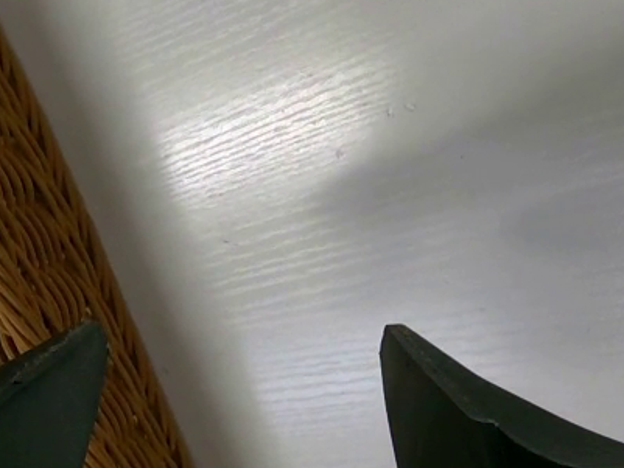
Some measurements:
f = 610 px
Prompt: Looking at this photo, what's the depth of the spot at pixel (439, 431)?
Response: 10.1 cm

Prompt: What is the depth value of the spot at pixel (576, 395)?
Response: 21.9 cm

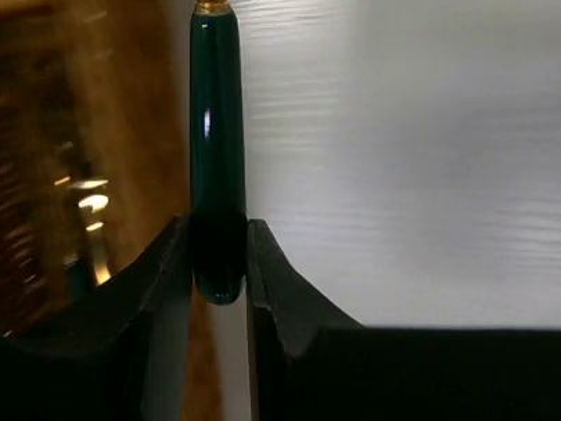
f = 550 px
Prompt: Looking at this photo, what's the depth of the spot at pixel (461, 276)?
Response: 24.1 cm

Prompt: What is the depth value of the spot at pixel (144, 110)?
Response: 20.1 cm

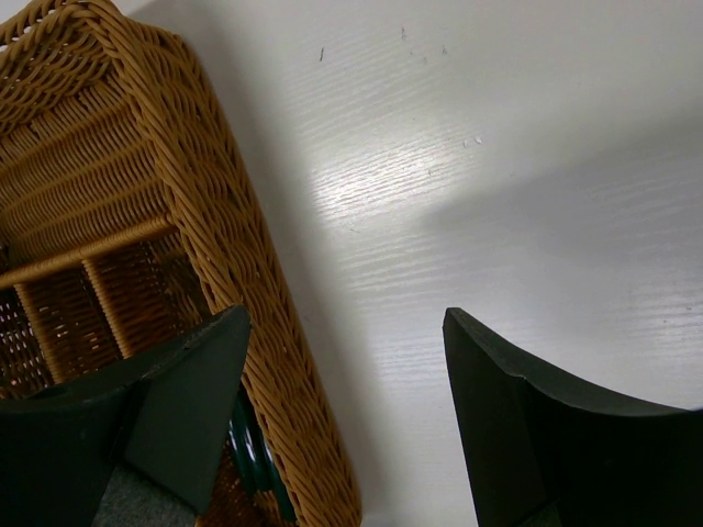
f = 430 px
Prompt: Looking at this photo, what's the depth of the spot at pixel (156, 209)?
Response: 30.0 cm

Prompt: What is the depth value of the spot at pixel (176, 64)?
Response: 24.3 cm

